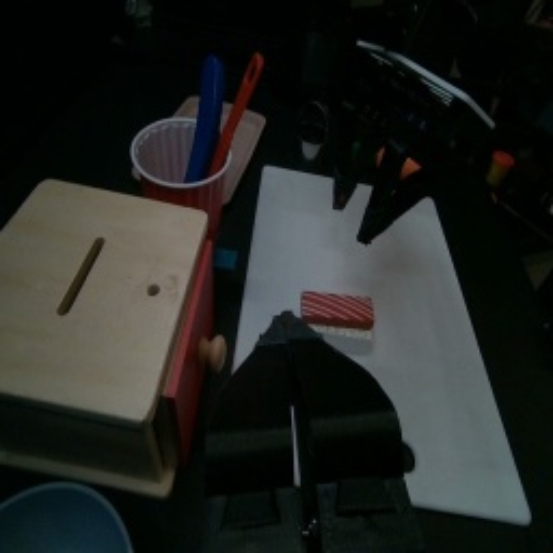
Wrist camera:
Relative to the camera, the pale blue bowl located at [57, 519] sits at a depth of 21.9 centimetres.
Relative to the camera, point [476, 255] sits at a depth of 46.3 centimetres.
Relative to the camera, point [471, 312] sits at a depth of 40.7 centimetres.
Relative to the camera, point [119, 301] sits at a depth of 22.1 centimetres.
Relative to the camera, point [361, 333] sits at a depth of 34.9 centimetres.
